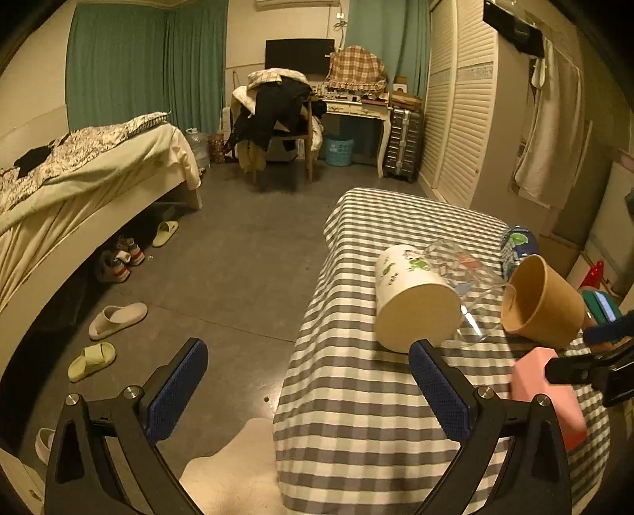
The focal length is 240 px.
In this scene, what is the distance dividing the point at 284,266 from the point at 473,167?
3.877 feet

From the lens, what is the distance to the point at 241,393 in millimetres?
622

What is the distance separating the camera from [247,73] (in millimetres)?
2005

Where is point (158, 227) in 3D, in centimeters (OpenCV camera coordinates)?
(-88.2, -26.2, 123.1)

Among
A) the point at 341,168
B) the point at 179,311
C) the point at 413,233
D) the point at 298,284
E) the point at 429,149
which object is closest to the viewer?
the point at 413,233

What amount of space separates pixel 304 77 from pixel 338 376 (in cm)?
183.6

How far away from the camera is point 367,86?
69.42 inches

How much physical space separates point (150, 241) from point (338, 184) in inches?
56.97

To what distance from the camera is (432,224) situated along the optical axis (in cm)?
36.4

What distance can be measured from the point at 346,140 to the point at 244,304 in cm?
197.2

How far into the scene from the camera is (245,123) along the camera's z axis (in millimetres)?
1388

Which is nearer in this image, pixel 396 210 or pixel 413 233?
pixel 413 233

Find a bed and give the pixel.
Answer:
[79, 186]

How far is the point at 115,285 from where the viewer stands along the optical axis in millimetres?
901

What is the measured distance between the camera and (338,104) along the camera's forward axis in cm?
176.2

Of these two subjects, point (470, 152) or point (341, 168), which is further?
point (341, 168)

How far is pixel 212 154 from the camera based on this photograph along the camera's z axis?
91.45 inches

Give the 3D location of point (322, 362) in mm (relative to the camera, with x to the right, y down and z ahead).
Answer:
(11, 70, 180)
